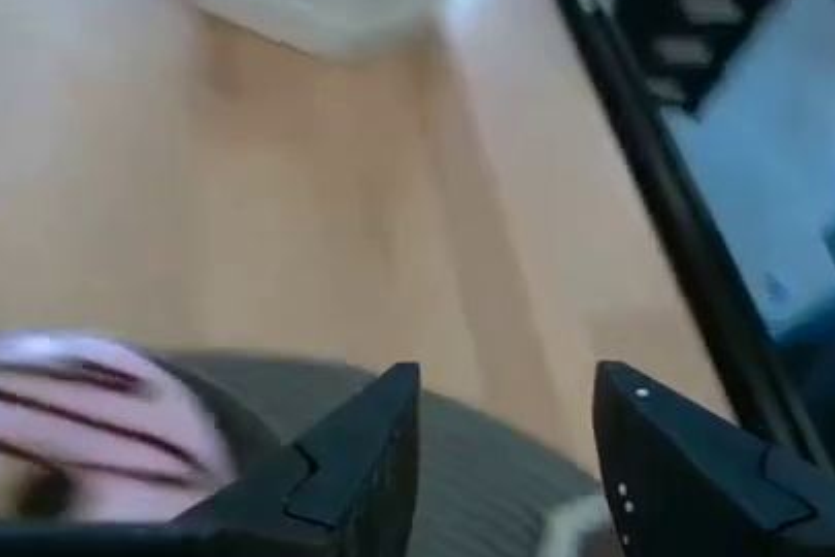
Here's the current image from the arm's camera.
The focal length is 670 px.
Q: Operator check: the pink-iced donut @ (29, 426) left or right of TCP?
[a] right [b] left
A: [b] left
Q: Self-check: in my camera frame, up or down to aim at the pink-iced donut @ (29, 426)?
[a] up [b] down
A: [b] down
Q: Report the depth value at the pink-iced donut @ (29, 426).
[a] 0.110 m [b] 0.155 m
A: [b] 0.155 m
